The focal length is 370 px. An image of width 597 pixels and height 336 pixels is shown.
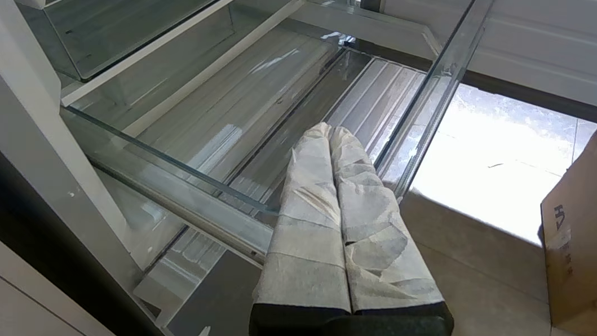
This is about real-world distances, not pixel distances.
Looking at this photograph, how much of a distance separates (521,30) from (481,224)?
3.247 ft

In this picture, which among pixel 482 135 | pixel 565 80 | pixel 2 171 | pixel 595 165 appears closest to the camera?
pixel 2 171

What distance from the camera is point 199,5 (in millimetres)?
362

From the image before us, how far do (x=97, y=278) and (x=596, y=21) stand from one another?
65.9 cm

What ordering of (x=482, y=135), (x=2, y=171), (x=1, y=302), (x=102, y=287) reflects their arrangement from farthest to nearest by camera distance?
(x=482, y=135) > (x=102, y=287) > (x=1, y=302) > (x=2, y=171)

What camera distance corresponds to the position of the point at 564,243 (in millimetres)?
1183

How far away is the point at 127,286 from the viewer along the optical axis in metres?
0.399

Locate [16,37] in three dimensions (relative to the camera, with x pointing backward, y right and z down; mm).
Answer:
(-226, -174, -80)

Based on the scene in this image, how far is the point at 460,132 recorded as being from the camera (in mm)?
1660

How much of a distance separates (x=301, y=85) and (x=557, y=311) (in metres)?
1.077

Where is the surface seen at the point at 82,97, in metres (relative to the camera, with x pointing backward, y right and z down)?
(-0.294, -0.173, -0.057)

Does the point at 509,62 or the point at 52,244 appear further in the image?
the point at 509,62

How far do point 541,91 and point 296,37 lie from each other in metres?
0.396

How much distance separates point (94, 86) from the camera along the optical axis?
11.61 inches

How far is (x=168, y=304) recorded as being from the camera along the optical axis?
1.287 feet

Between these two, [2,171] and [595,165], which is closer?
[2,171]

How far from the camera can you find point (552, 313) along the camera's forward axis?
1.131m

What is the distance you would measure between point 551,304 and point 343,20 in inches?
43.36

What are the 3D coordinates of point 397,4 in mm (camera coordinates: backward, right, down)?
(-579, 154, -256)

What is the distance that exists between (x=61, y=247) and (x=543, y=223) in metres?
1.486

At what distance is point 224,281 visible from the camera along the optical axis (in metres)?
0.457

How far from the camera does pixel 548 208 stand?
52.61 inches

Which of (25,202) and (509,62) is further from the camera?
(509,62)
